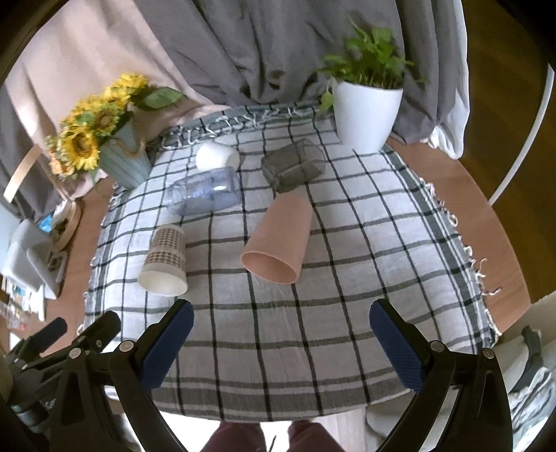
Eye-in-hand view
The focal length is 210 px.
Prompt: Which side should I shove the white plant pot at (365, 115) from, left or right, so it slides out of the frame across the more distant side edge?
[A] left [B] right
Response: B

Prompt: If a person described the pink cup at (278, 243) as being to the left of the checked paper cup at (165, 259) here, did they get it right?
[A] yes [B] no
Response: B

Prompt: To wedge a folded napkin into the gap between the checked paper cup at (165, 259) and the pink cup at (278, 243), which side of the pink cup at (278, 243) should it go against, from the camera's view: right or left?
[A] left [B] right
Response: A

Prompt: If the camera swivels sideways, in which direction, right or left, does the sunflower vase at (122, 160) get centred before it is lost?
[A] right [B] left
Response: B

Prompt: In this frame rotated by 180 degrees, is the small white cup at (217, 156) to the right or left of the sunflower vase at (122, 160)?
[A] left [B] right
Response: A

